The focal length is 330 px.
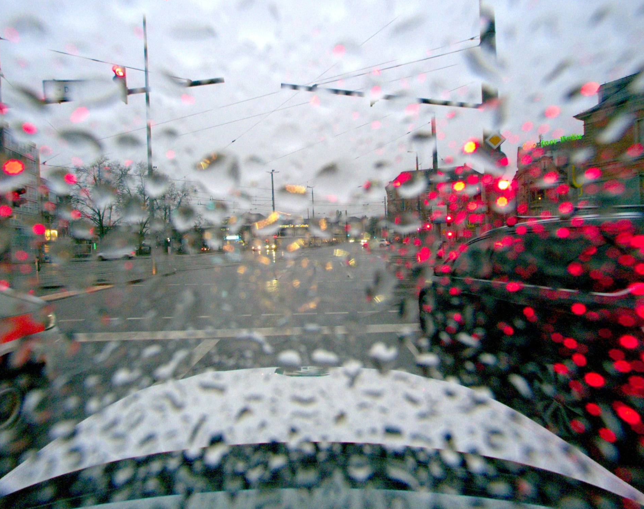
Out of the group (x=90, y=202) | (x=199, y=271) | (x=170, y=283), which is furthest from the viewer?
(x=199, y=271)

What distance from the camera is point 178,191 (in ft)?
252

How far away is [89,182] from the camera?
9.25m

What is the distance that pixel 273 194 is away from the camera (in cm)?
5637

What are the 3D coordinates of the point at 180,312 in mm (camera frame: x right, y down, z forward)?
(-3128, 1265, 7058)

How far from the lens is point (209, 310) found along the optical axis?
291 inches

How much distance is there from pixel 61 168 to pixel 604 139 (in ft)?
47.6

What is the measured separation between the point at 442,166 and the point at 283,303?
6355mm

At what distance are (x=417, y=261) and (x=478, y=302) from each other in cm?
4776

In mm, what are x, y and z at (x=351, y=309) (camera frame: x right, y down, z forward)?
(634, 1213, 7504)

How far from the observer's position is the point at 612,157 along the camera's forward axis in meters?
27.5

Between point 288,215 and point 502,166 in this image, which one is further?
point 288,215

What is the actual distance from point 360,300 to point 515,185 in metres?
5.57

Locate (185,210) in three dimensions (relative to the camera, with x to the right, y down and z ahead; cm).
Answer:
(-3132, -982, 7249)

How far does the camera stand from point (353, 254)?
31248 millimetres

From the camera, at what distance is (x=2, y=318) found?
2295 millimetres

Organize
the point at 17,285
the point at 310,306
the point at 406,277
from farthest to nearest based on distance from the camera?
the point at 406,277 → the point at 310,306 → the point at 17,285

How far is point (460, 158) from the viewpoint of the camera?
10144 millimetres

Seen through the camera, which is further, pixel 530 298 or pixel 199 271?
pixel 199 271

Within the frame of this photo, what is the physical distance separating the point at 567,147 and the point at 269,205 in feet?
163

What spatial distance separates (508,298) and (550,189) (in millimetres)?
7962

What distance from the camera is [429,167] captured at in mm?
10367

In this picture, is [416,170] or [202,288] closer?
[416,170]
